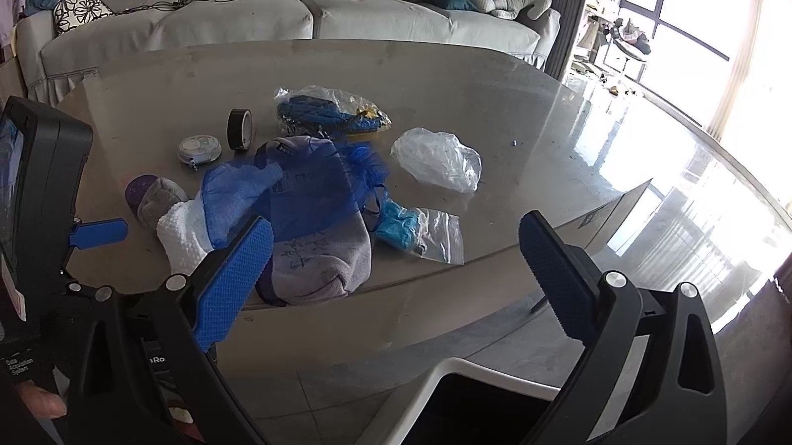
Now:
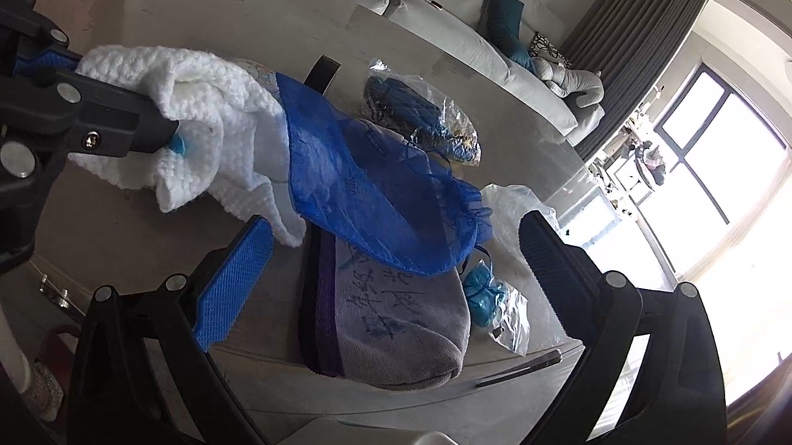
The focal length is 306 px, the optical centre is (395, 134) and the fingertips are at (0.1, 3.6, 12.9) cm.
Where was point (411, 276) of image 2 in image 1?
[326, 228]
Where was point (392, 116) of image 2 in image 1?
[300, 124]
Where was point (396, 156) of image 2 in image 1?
[304, 153]
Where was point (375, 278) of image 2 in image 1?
[301, 237]
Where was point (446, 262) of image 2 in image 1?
[351, 209]
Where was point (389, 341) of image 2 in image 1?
[301, 269]
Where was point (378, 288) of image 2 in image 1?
[303, 242]
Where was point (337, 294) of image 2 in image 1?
[274, 253]
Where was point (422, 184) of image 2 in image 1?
[331, 162]
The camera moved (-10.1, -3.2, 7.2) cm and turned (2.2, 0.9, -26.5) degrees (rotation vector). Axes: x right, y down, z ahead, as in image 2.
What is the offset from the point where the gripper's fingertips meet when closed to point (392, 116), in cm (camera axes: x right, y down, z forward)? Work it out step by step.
Match in image 1: (300, 124)
Lens distortion: small
Without the rotation = (300, 124) rotated by (-2.2, -0.9, 26.5) degrees = (307, 93)
Shift in x = 307 - 392 = -85 px
Pixels from centre = 307 - 395 = -88 px
Depth = (focal length * move right - pixels from centre * move ahead) / shift = (306 * (-10.1) - (-88) * 7.2) / (-85) = (-3090.6 - (-633.6)) / (-85) = -2457 / (-85) = 28.9 cm
Right of the camera = (x - centre x) * depth / focal length = (392 - 395) * 28.9 / 306 = -0.3 cm
Down from the camera = (y - centre y) * depth / focal length = (116 - 134) * 28.9 / 306 = -1.7 cm
From the fingertips = (right, down, depth) - fingertips = (-0.3, -1.7, 28.9) - (0.1, 3.6, 12.9) = (-0.4, -5.3, 16.0) cm
Between the fingers? no
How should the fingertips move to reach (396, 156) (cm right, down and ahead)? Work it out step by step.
Match in image 1: (304, 153)
Lens distortion: small
Without the rotation = (304, 153) rotated by (-2.2, -0.9, 26.5) degrees = (297, 121)
Shift in x = 297 - 396 = -99 px
Pixels from centre = 297 - 395 = -98 px
Depth = (focal length * move right - pixels from centre * move ahead) / shift = (306 * (-10.1) - (-98) * 7.2) / (-99) = (-3090.6 - (-705.6)) / (-99) = -2385 / (-99) = 24.1 cm
Right of the camera = (x - centre x) * depth / focal length = (396 - 395) * 24.1 / 306 = 0.1 cm
Down from the camera = (y - centre y) * depth / focal length = (156 - 134) * 24.1 / 306 = 1.7 cm
From the fingertips = (right, down, depth) - fingertips = (0.1, 1.7, 24.1) - (0.1, 3.6, 12.9) = (0.0, -1.9, 11.2) cm
Between the fingers? no
